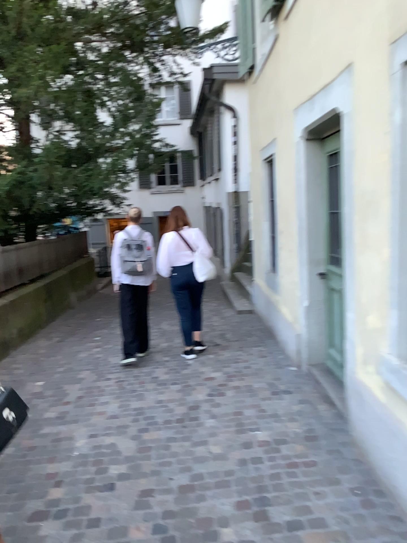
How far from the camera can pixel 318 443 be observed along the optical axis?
9.35 ft

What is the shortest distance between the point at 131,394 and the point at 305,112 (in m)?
2.81

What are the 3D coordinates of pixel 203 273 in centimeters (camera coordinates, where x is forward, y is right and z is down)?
(483, 1, 9)

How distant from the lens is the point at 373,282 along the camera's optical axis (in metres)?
2.49

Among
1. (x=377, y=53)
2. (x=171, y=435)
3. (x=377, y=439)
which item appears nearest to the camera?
(x=377, y=53)

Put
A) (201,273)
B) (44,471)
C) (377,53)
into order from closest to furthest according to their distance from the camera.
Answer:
(377,53) → (44,471) → (201,273)

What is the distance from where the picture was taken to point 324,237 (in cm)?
385

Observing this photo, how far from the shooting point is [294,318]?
14.7 ft

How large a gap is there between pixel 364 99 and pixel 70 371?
389 cm

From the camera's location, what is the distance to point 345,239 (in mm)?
3461

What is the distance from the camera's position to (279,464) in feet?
8.66

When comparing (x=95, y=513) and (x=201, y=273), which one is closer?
(x=95, y=513)

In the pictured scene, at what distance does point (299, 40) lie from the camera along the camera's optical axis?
3723 mm

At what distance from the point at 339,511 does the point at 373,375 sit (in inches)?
29.2

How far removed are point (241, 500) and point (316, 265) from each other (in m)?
2.14

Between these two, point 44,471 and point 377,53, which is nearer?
point 377,53

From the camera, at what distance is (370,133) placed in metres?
2.34

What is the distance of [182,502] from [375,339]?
137cm

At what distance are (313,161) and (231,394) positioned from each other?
2.08 metres

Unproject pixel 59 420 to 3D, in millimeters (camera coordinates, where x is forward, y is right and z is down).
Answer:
(3609, -1150, 1239)

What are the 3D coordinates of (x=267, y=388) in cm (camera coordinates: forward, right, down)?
(388, 56, 106)

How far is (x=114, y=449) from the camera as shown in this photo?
3.03 m
